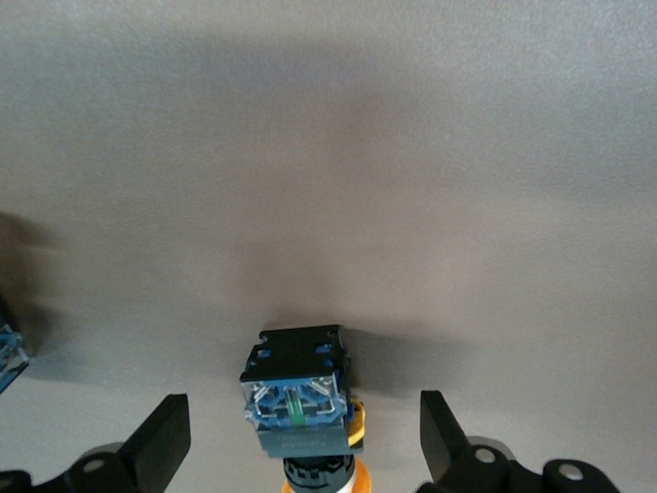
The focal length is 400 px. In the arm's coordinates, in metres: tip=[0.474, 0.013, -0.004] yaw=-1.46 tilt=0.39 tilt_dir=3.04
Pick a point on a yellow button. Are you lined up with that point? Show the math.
Yellow button: at (298, 395)
Going straight down, the gripper lands at: (306, 401)
Offset right in the image ≈ 0.001 m
Offset up in the image ≈ 0.023 m
Image right, in the arm's axes = (cos(yaw), sin(yaw)) = (cos(-1.46), sin(-1.46)) = (0.111, -0.994)
Image up, in the arm's axes = (-sin(yaw), cos(yaw)) = (0.994, 0.111)
Move = offset right · image right + offset up · image up = 0.001 · (0.111, -0.994) + 0.023 · (0.994, 0.111) = (0.023, 0.002) m
Goal = tip + move = (0.474, 0.013) + (0.023, 0.002) = (0.497, 0.015) m
Length of the move = √(0.023² + 0.002²) = 0.023 m
Lined up (within 0.02 m)? 0.023 ≥ 0.02, so no
